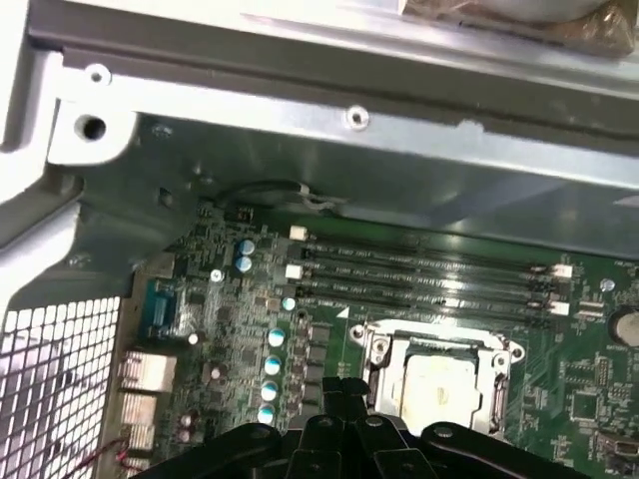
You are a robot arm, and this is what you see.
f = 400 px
distance camera to the point at (175, 179): 14.2 cm
distance camera to the point at (125, 105): 7.5 cm
distance camera to the point at (309, 400): 21.3 cm
distance camera to the point at (101, 182): 9.3 cm
distance camera to the point at (369, 259): 22.4 cm
distance camera to the point at (375, 116): 7.7 cm
